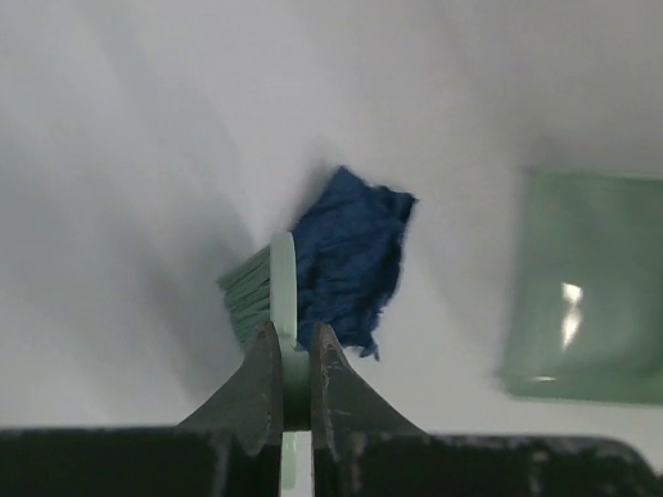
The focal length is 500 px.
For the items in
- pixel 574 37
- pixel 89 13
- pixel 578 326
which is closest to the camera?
pixel 89 13

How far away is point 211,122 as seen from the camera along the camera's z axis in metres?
0.282

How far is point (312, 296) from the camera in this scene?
298mm

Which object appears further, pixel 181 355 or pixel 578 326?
pixel 578 326

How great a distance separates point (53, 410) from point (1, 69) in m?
0.198

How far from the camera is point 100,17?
26.7 cm

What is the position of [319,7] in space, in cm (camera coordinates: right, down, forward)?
(-0.7, -13.2, 27.9)

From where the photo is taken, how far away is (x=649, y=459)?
34.6cm

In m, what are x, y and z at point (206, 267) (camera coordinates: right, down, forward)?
(-0.074, 0.011, 0.293)

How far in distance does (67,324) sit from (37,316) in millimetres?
17

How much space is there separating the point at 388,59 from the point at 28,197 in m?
0.216

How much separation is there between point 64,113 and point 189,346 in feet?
0.488

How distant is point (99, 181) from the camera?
28.0 cm

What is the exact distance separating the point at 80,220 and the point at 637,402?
1.205ft

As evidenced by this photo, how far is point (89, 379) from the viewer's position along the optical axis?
0.971 feet

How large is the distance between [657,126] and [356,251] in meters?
0.192

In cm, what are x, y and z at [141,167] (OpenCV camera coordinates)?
(-10.7, -4.6, 28.1)

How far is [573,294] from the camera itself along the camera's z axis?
321 mm

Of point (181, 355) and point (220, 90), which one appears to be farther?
point (181, 355)

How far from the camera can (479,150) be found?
0.300 meters

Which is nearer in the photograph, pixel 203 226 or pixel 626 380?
pixel 203 226

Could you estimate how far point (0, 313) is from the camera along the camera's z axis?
28.5 centimetres

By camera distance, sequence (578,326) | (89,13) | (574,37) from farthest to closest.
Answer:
1. (578,326)
2. (574,37)
3. (89,13)
